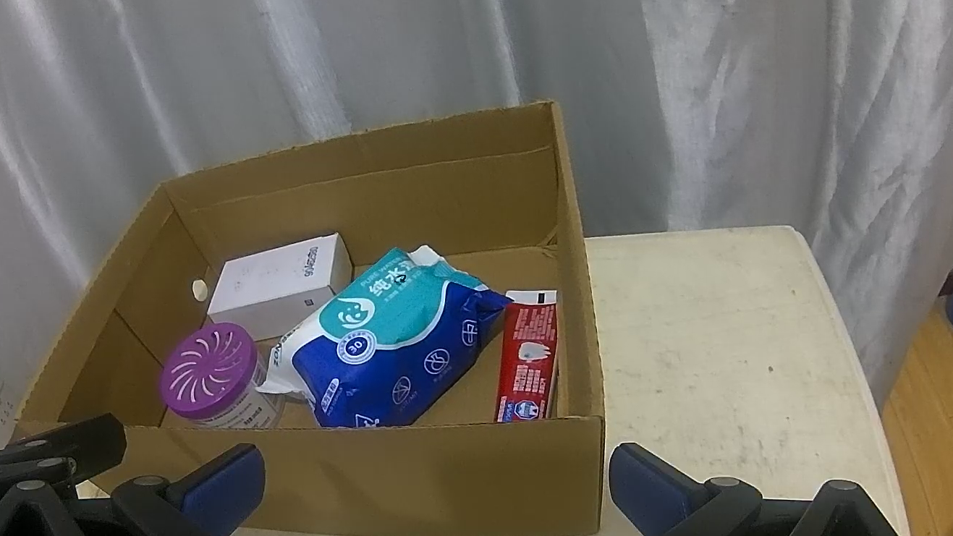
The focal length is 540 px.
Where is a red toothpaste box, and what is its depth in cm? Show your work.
Position in the image: (530, 365)
Edges: (501, 354), (555, 360)
Size in pixels = √((555 - 501)² + (360 - 354)²) = 54 px
Real size ≈ 3.0 cm
Distance = focal length × real size / size in pixels = 540 × 3.0 / 54 = 30.0 cm
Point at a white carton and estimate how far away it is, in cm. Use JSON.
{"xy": [281, 282], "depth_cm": 36.0}
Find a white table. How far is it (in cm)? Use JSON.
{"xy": [726, 347], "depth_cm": 28.3}
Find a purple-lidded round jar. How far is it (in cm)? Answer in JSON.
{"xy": [210, 372], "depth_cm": 29.1}
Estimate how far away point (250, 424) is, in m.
0.297
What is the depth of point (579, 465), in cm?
18.6
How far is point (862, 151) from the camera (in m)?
0.440
